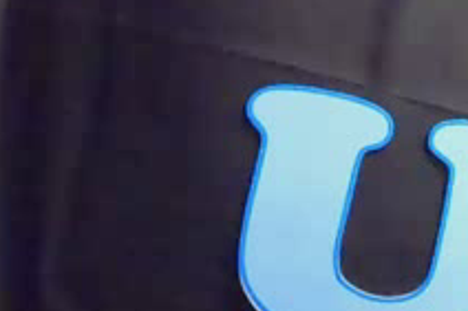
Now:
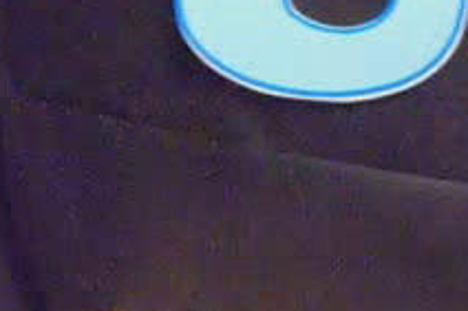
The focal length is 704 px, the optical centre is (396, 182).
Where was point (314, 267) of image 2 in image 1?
out of view
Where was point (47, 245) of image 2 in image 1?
out of view
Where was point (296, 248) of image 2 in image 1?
out of view
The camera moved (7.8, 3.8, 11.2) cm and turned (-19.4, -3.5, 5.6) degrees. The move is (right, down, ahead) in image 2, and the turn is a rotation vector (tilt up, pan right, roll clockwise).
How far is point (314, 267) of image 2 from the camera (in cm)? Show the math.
Match in image 1: out of view, so can't triangulate
Depth ≈ 68.6 cm
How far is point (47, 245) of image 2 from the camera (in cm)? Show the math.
Match in image 1: out of view, so can't triangulate
Depth ≈ 73.8 cm
